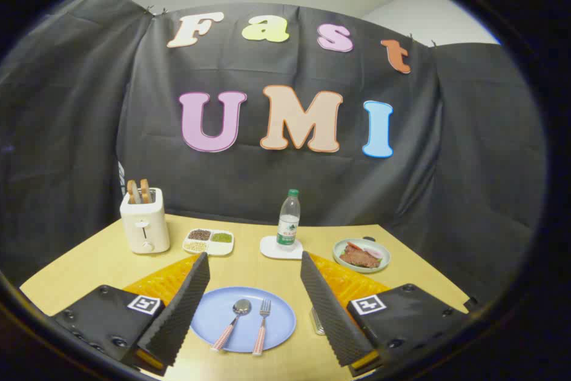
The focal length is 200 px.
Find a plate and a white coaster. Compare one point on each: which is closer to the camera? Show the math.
Plate: at (213, 315), depth ~ 29.5 cm
White coaster: at (278, 252), depth ~ 58.6 cm
Depths: 29.5 < 58.6
Answer: plate
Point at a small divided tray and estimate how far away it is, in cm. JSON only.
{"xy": [197, 243], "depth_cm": 57.2}
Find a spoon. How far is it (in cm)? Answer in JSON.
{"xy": [243, 304], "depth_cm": 33.4}
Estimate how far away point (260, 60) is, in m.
0.702
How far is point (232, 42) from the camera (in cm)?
67.7
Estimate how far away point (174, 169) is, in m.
0.825
